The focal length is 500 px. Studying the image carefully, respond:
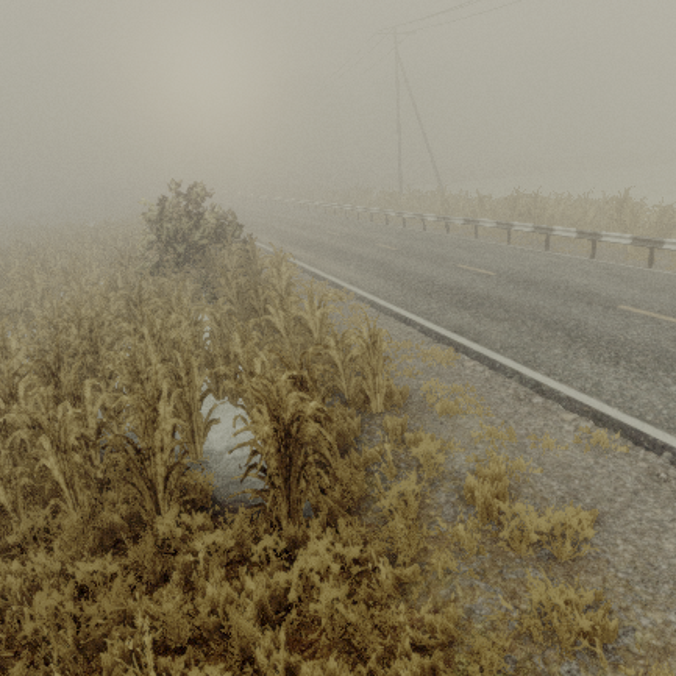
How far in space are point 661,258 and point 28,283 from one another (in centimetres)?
1917

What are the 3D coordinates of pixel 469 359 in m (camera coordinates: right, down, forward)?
(2.48, 0.40, 9.40)

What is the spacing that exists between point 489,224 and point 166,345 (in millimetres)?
15076

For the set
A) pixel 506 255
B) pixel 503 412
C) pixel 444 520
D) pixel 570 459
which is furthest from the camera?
pixel 506 255

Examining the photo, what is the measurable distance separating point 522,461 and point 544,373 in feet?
8.37

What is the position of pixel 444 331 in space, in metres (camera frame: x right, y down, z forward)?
(2.27, -0.15, 10.60)

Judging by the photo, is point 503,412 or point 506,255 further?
point 506,255

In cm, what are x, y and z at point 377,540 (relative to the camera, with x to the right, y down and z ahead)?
(40, 204, 512)

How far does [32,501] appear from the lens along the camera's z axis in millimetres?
6225

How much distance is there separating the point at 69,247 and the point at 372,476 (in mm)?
22836

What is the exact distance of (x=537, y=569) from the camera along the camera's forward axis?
4.79 m

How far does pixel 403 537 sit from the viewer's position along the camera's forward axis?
5.00m

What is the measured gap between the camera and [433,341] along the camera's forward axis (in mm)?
10499

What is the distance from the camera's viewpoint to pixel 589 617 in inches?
157

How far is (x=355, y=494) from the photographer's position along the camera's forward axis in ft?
19.9

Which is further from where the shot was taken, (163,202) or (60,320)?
(163,202)

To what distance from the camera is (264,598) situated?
4696 millimetres

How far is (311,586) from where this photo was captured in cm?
513

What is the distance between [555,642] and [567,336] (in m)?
6.46

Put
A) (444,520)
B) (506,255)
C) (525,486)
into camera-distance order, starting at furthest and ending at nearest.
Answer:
(506,255) → (525,486) → (444,520)
